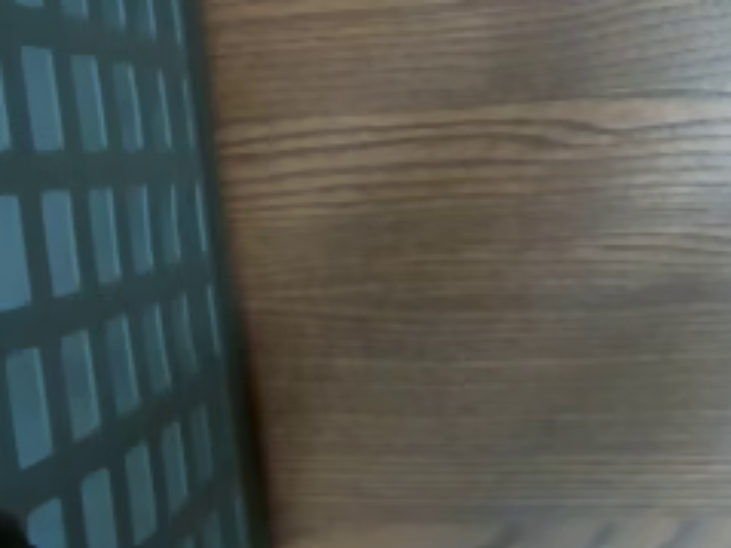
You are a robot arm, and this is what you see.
- Please estimate how far the spot at pixel (1,270) lies from the spot at pixel (472,185). In metres, please. Roughly is fine. Number only.
= 0.19
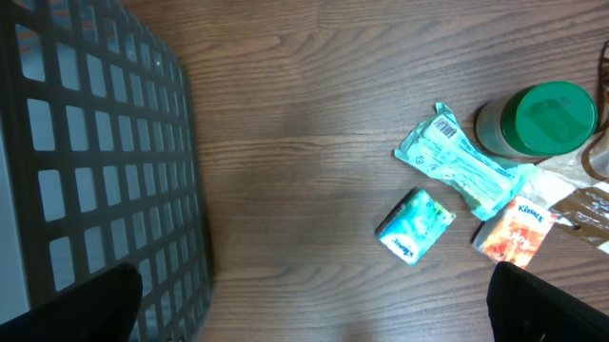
- Please estimate how far the spot at pixel (562,97) lies from the spot at pixel (391,14). In metres, please. Roughly is fine. Number only.
= 0.19
